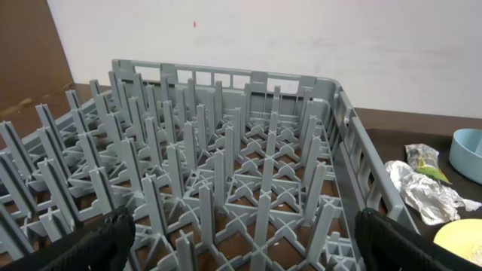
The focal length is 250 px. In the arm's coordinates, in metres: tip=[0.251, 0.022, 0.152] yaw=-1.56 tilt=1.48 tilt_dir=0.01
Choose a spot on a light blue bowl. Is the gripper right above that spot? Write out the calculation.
Light blue bowl: pixel (464, 162)
Where the gripper would land: below the image
Error right in the image ≈ 0.352 m
Error up in the image ≈ 0.237 m
Image right, in the arm's axes = (cos(yaw), sin(yaw)) = (cos(-1.56), sin(-1.56)) = (0.011, -1.000)
Image up, in the arm's axes = (-sin(yaw), cos(yaw)) = (1.000, 0.011)
Move = error right × image right + error up × image up = 0.352 × (0.011, -1.000) + 0.237 × (1.000, 0.011) = (0.241, -0.349) m
New position = tip + move = (0.251, 0.022) + (0.241, -0.349) = (0.492, -0.327) m
Length of the move = √(0.241² + (-0.349)²) = 0.424 m
Lined up (within 0.02 m)? 0.424 ≥ 0.02, so no
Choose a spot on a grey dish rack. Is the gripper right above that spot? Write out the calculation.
Grey dish rack: pixel (147, 131)
Where the gripper would land: below the image
Error right in the image ≈ -0.122 m
Error up in the image ≈ 0.217 m
Image right, in the arm's axes = (cos(yaw), sin(yaw)) = (cos(-1.56), sin(-1.56)) = (0.011, -1.000)
Image up, in the arm's axes = (-sin(yaw), cos(yaw)) = (1.000, 0.011)
Move = error right × image right + error up × image up = -0.122 × (0.011, -1.000) + 0.217 × (1.000, 0.011) = (0.216, 0.124) m
New position = tip + move = (0.251, 0.022) + (0.216, 0.124) = (0.467, 0.146) m
Length of the move = √(0.216² + 0.124²) = 0.249 m
Lined up (within 0.02 m)? 0.249 ≥ 0.02, so no
